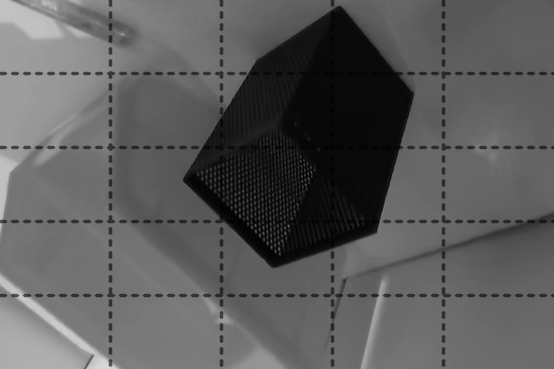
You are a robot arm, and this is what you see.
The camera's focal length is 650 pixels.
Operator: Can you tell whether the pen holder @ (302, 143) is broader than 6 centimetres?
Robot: Yes
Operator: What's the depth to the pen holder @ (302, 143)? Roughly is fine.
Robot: Roughly 29 centimetres
